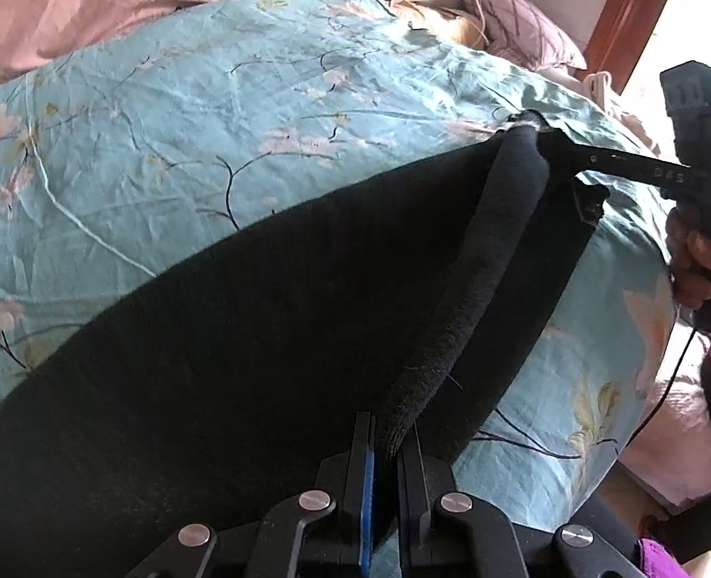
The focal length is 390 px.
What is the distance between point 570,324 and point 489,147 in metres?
0.113

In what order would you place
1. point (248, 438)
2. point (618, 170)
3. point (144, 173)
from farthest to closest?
1. point (144, 173)
2. point (618, 170)
3. point (248, 438)

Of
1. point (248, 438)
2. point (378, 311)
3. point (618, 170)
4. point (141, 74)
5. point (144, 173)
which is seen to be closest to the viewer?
point (248, 438)

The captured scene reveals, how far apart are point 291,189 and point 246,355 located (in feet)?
0.392

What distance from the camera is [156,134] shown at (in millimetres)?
256

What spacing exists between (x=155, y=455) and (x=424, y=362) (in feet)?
0.340

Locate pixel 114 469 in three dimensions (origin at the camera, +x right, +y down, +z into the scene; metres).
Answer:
(-0.090, 0.063, 0.111)

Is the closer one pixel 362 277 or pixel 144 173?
pixel 362 277

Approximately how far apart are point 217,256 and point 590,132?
1.307 ft

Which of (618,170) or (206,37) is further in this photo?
(206,37)

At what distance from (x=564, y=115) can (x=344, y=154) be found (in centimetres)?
29.9

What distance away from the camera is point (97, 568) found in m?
0.085

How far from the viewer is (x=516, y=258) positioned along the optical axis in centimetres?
20.0

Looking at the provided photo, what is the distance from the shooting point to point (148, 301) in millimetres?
142

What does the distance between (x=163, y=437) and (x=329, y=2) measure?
0.694m

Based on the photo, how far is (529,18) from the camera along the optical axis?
3.373 ft

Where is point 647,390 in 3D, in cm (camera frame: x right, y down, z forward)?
(18.6, 6.1, 19.0)

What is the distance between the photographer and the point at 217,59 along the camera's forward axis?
0.344 meters

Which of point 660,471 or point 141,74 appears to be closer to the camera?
point 141,74

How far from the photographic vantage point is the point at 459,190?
192mm

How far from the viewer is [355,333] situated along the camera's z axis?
0.499ft

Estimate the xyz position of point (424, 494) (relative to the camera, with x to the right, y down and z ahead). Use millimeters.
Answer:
(15, 47, 79)

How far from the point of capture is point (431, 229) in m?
0.180
